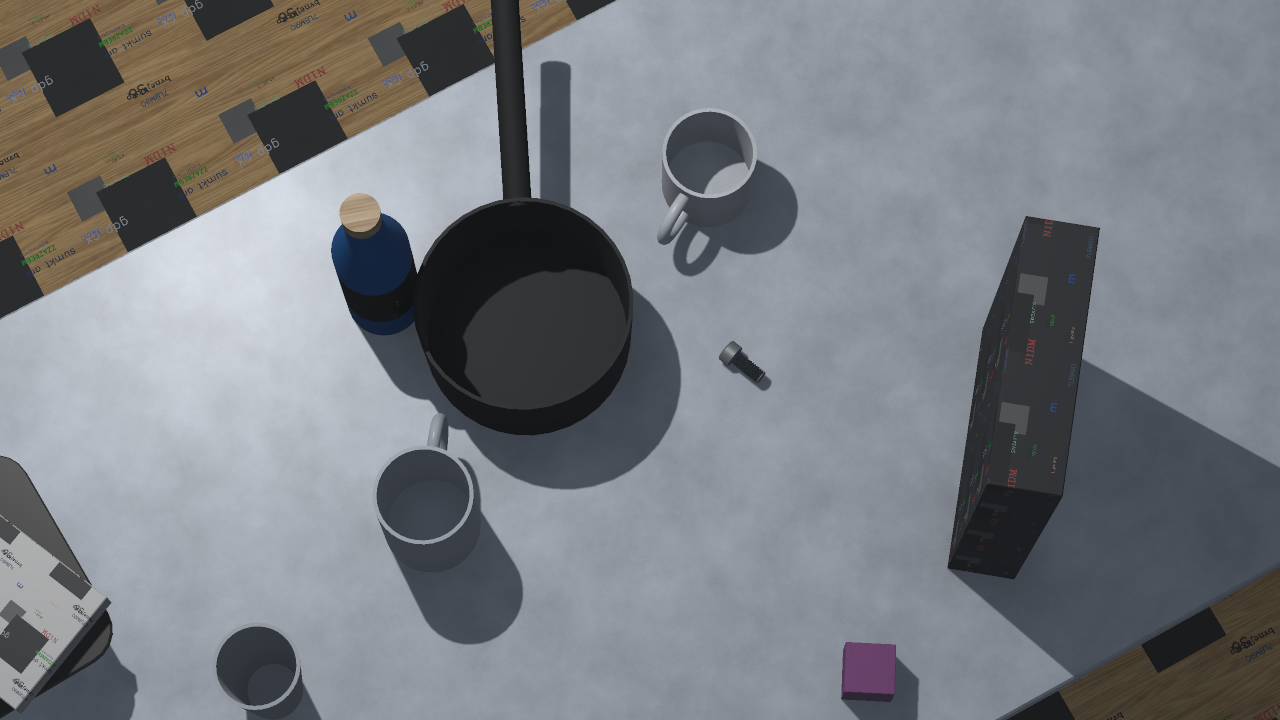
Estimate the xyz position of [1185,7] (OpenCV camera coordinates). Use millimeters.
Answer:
(448, -289, 2626)

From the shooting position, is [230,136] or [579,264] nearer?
[579,264]

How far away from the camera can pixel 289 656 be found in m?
2.432

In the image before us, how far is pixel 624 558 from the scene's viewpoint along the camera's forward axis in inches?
98.79

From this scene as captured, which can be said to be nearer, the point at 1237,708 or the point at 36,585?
the point at 36,585

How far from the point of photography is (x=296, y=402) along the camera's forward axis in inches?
100.08

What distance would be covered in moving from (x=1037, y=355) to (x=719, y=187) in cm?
42.8

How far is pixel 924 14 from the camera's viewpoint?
2.625 metres

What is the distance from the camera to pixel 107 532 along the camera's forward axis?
2.515 meters

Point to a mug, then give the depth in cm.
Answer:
(706, 170), 258.7 cm

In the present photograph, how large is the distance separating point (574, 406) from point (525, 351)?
9.2cm

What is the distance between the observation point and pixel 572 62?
8.579 ft

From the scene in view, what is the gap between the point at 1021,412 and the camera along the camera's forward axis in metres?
2.227

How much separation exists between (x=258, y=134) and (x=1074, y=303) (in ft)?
4.044

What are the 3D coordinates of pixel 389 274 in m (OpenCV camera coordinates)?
(-0.189, -0.065, 2.417)

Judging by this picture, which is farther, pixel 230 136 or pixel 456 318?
pixel 230 136

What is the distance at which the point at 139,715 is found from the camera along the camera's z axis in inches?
97.57

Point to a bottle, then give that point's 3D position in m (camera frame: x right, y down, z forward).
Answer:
(374, 266), at (-0.199, -0.070, 2.402)

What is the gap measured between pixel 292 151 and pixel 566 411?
857 millimetres
